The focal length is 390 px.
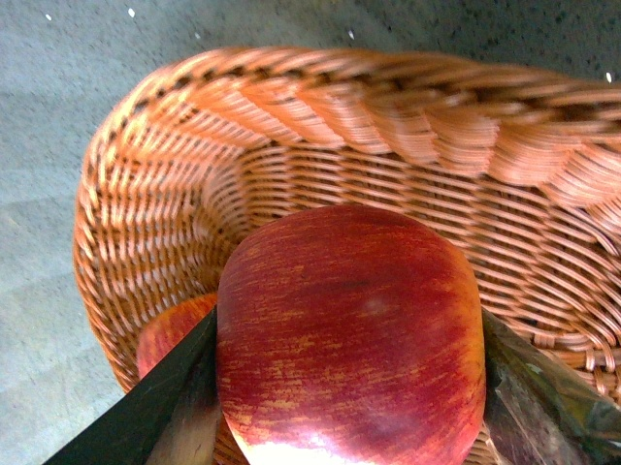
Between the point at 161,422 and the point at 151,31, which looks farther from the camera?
the point at 151,31

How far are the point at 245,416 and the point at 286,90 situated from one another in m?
0.109

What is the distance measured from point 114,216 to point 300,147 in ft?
0.371

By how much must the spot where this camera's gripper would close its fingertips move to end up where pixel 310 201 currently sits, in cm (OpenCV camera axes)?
(-0.9, -4.0, 10.2)

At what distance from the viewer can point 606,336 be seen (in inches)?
6.24

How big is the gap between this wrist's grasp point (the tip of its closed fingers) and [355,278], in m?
0.031

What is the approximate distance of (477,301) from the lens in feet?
0.277

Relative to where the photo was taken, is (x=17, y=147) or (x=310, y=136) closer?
(x=310, y=136)

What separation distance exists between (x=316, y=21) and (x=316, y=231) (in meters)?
0.161

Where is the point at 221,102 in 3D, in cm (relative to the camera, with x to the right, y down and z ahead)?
(-3.7, -5.8, 16.4)

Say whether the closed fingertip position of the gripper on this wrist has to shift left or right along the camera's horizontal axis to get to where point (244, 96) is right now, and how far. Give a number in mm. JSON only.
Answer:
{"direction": "left", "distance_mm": 35}

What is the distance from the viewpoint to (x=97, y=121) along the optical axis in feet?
0.982

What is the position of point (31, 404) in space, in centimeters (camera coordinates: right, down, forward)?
(-33.9, 20.3, 46.8)

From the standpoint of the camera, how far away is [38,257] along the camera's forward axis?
0.383 metres

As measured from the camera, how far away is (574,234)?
15.3 cm

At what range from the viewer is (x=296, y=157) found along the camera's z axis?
0.202 metres

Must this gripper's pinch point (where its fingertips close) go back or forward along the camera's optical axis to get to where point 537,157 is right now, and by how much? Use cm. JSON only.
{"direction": "forward", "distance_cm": 2.4}

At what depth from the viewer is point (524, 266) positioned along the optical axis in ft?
0.544

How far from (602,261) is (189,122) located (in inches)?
7.34

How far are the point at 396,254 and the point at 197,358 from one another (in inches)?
1.74

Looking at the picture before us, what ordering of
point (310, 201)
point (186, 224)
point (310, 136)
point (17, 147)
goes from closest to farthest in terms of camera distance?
point (310, 136)
point (310, 201)
point (186, 224)
point (17, 147)

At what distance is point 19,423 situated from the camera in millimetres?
496

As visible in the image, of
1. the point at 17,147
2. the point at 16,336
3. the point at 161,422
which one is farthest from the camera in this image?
the point at 16,336

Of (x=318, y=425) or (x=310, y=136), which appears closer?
(x=318, y=425)

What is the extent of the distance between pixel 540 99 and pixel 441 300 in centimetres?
7.0

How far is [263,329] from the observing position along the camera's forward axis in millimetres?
76

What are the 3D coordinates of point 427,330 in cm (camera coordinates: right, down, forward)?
(2.2, 1.7, 7.2)
